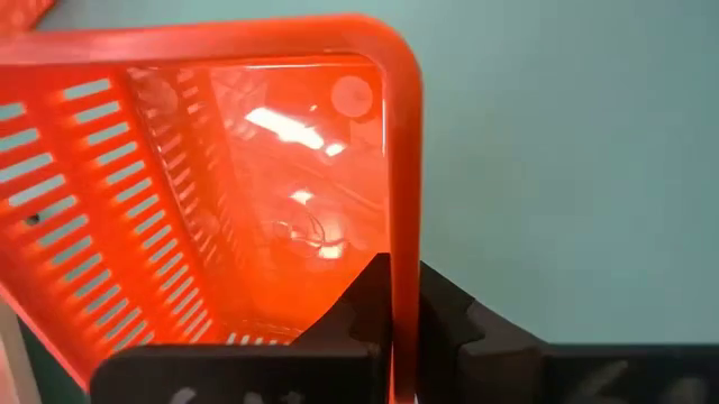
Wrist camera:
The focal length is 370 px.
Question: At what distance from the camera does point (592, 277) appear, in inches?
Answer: Roughly 7.2 in.

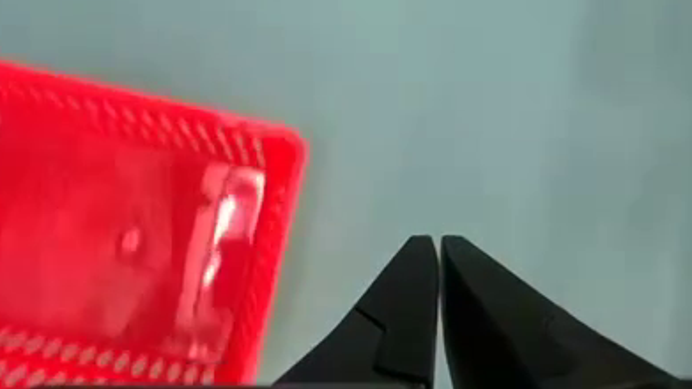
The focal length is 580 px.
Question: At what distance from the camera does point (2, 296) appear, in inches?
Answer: Roughly 9.5 in.

